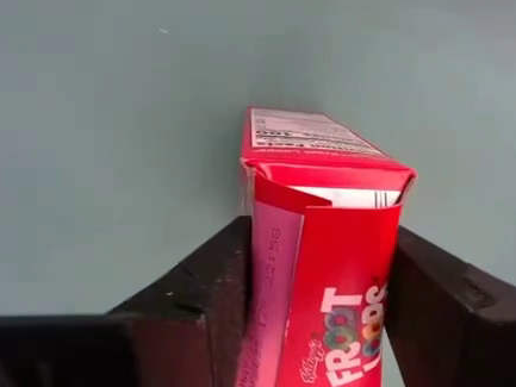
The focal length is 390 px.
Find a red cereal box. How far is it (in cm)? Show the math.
Pixel: (328, 186)
Opposite edges: (253, 247), (394, 250)
Size in pixels = √((394 − 253)² + (250 − 247)²) = 141 px
Physical size ≈ 3.1 cm
Depth = focal length × physical size ÷ size in pixels = 390 × 3.1 ÷ 141 = 8.6 cm
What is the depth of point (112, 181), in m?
0.212
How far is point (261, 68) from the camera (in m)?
0.200
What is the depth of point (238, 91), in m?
0.203
